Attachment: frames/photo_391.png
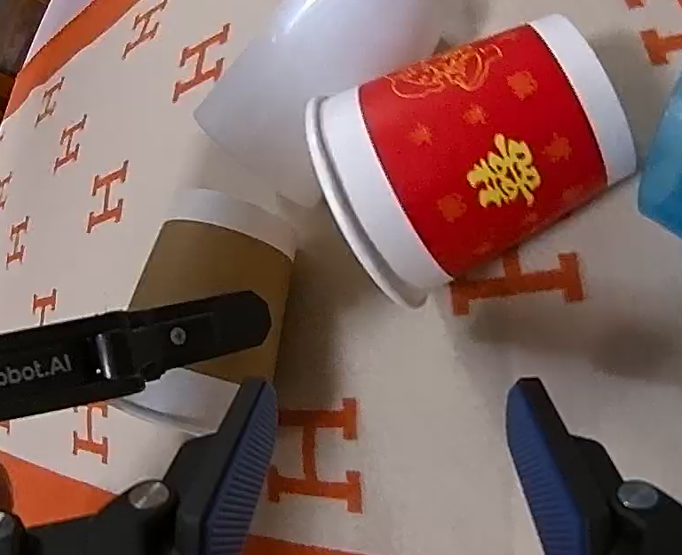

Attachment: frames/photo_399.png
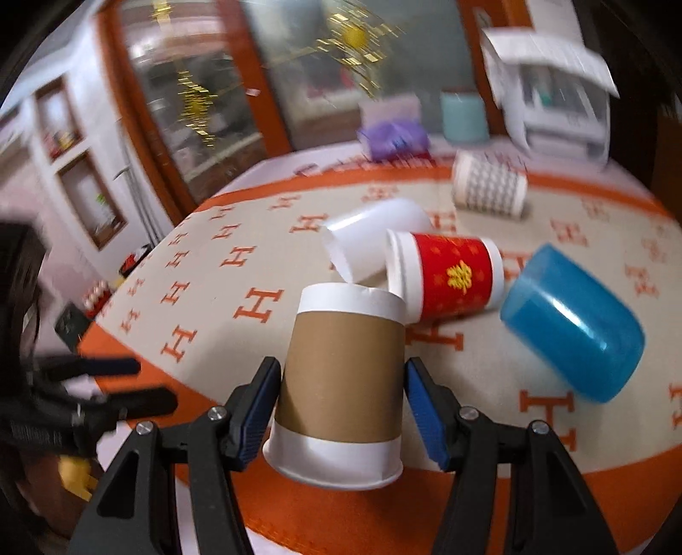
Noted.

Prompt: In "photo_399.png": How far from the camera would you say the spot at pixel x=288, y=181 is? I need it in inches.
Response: 20.5 inches.

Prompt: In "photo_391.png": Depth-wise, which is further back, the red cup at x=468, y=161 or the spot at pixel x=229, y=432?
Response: The red cup at x=468, y=161.

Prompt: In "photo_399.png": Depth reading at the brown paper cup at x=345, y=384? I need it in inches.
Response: 3.7 inches.

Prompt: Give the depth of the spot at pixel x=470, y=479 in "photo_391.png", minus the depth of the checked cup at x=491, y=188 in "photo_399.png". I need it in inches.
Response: -2.9 inches.

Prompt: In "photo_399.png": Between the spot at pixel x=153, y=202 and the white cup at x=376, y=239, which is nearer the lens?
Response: The white cup at x=376, y=239.

